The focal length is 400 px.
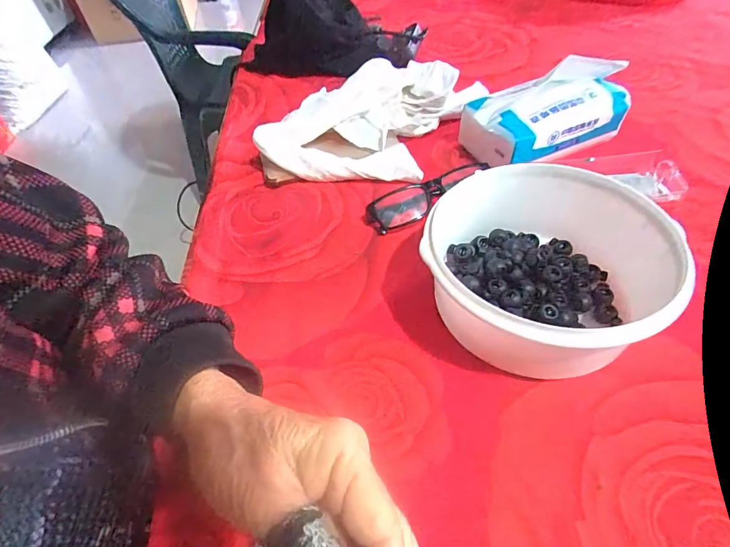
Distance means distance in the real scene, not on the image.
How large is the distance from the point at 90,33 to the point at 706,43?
271.4 cm

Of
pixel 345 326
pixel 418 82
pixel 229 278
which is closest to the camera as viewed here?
pixel 345 326

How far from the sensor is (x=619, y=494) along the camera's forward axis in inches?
9.25

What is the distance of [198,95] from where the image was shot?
97.2 cm

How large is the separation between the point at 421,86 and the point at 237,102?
0.283 meters

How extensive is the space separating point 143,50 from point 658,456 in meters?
2.682

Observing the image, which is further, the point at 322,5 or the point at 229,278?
the point at 322,5

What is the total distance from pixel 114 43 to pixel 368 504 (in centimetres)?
277.2

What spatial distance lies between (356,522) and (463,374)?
15.4 cm

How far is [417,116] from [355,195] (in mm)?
147

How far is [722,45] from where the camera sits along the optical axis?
64.1cm

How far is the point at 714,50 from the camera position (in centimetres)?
63.0

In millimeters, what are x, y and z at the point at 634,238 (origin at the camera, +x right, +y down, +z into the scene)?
(206, -27, 307)

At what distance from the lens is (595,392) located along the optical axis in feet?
0.893

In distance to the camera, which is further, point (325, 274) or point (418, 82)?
point (418, 82)

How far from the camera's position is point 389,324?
0.325 meters

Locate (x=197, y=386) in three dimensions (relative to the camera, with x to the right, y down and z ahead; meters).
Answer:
(-0.084, 0.057, 0.201)

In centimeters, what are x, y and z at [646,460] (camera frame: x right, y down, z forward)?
(17.2, 11.4, 24.5)

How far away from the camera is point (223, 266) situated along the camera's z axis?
1.214 ft

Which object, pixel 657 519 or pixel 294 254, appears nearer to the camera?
pixel 657 519

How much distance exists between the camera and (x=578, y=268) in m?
0.326

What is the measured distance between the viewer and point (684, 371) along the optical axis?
0.278m

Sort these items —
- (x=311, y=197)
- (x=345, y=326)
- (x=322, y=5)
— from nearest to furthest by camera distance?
(x=345, y=326), (x=311, y=197), (x=322, y=5)
